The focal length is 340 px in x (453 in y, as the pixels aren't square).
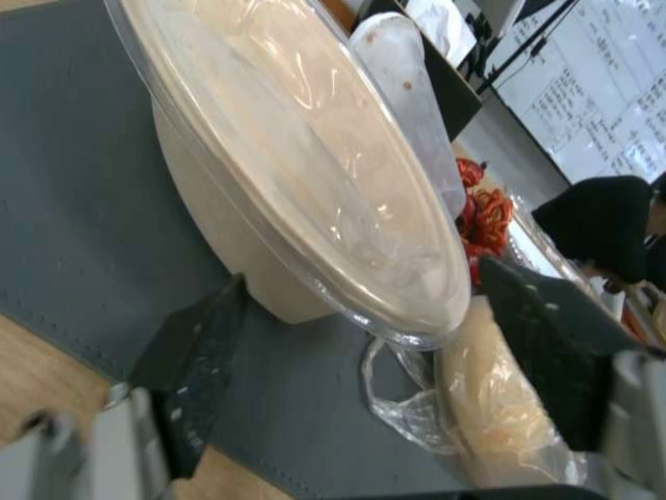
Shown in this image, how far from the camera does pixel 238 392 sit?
130mm

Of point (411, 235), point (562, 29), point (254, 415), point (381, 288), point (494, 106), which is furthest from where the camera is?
point (494, 106)

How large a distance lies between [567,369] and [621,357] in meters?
0.01

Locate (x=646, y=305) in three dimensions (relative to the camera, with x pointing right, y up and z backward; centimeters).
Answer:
(133.6, -16.5, -141.6)

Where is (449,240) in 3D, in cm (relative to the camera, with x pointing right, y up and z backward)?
(5.8, 0.5, -16.7)

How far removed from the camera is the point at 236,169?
87 millimetres

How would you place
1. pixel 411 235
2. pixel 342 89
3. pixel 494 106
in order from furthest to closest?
pixel 494 106
pixel 342 89
pixel 411 235

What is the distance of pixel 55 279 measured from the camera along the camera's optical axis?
11.0 cm

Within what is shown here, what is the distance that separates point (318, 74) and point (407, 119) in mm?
98

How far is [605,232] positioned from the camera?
1.51 metres

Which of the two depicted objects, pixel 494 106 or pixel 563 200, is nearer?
pixel 563 200

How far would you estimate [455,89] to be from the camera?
55.5cm

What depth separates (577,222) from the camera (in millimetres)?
1603

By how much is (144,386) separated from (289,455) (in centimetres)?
6.9

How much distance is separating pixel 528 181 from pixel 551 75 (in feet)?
2.27

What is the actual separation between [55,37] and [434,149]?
24.1 cm

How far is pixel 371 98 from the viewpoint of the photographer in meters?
0.21

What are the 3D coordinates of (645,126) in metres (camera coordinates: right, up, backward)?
(2.093, 0.639, -2.227)

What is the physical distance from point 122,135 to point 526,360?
18.1 cm

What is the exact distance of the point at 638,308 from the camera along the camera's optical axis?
1425 mm

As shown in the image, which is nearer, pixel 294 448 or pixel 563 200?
pixel 294 448

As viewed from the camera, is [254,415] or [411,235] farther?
[411,235]

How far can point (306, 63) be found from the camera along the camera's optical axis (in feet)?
0.68
